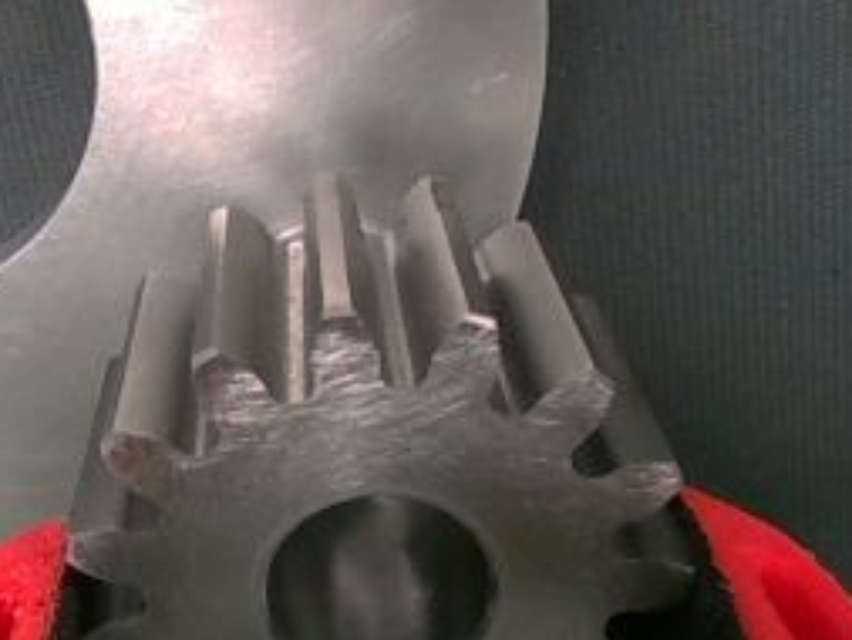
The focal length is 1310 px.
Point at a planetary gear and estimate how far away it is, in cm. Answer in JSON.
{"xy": [378, 547], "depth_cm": 9.2}
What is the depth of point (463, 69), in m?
0.127
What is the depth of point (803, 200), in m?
0.138
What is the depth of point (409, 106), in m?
0.128
